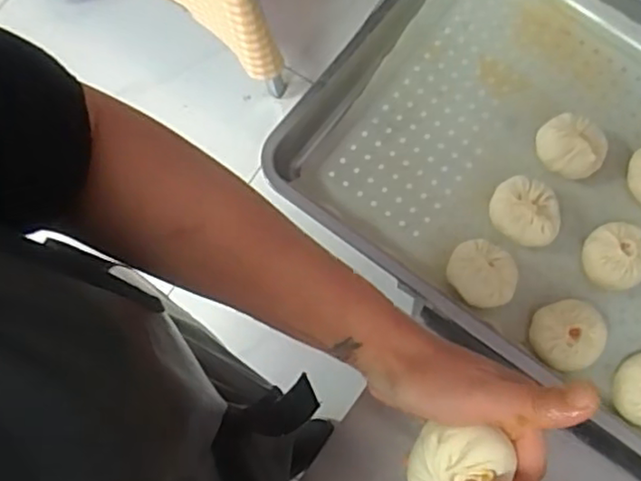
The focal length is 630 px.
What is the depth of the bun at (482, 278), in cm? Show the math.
Edges: (445, 273), (518, 273)
Actual size ≈ 7.0 cm
Size in pixels = 518 - 445 = 73 px
Depth = focal length * actual size / size in pixels = 630 * 7.0 / 73 = 60.4 cm
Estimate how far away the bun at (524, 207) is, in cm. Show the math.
Edges: (525, 175), (525, 247)
Actual size ≈ 7.1 cm
Size in pixels = 247 - 175 = 72 px
Depth = focal length * actual size / size in pixels = 630 * 7.1 / 72 = 62.1 cm
